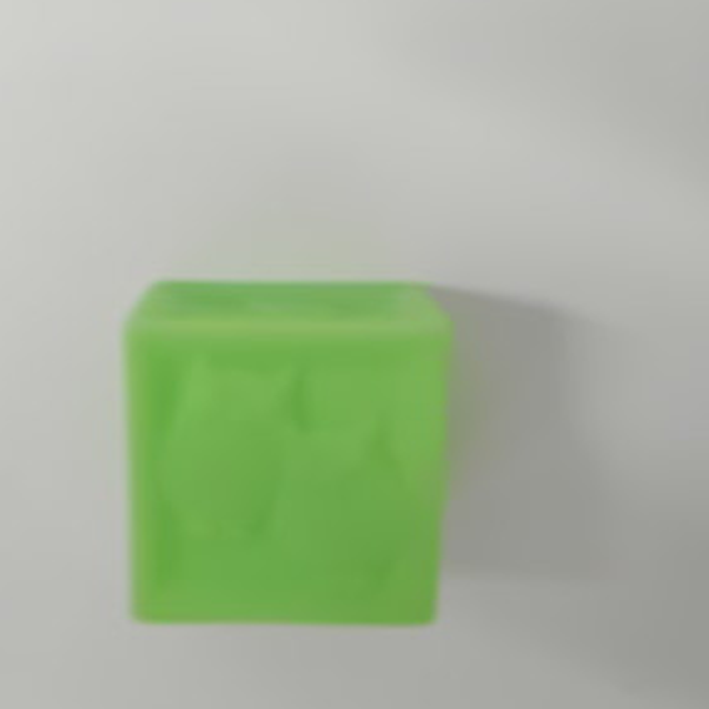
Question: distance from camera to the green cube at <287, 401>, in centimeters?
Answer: 21.5

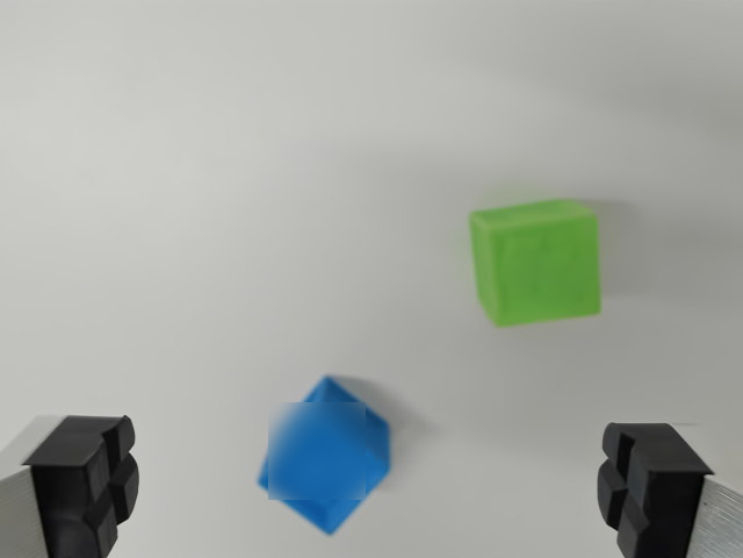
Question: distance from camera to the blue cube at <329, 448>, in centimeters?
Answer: 32.6

